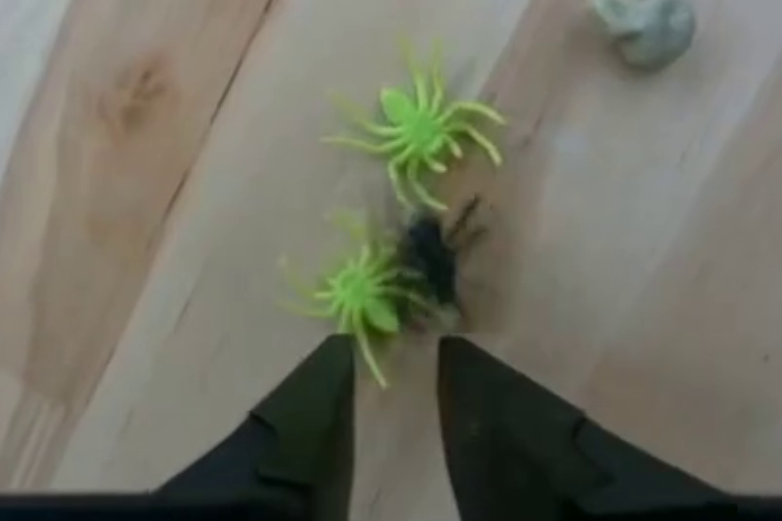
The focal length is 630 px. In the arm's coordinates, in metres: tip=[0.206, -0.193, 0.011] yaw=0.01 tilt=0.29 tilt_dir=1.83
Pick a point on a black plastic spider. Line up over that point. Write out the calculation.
Black plastic spider: pixel (436, 262)
Spot straight below the gripper: (397, 341)
Gap right in the image ≈ 0.008 m
Gap up in the image ≈ 0.016 m
Image right, in the arm's axes = (cos(yaw), sin(yaw)) = (cos(0.01), sin(0.01)) = (1.000, 0.010)
Image up, in the arm's axes = (-sin(yaw), cos(yaw)) = (-0.010, 1.000)
Move = gap right × image right + gap up × image up = 0.008 × (1.000, 0.010) + 0.016 × (-0.010, 1.000) = (0.008, 0.016) m
New position = tip + move = (0.206, -0.193) + (0.008, 0.016) = (0.214, -0.177) m
Length of the move = √(0.008² + 0.016²) = 0.018 m
Lined up before the move (within 0.02 m)? 0.018 < 0.02, so yes
